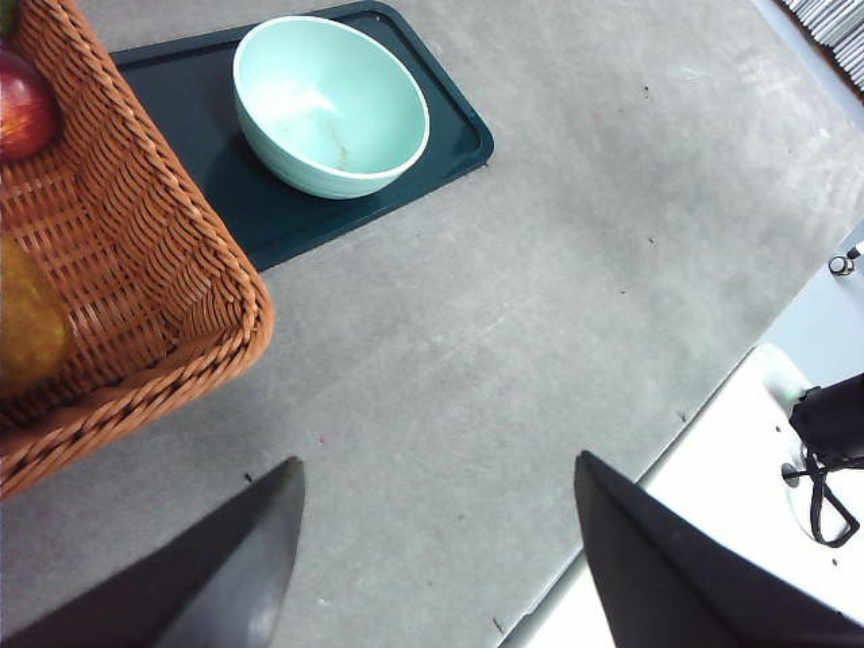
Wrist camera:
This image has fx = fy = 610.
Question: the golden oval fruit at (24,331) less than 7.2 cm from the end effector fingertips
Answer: No

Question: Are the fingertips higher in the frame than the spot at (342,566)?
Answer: Yes

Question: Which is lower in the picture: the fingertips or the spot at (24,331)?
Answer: The fingertips

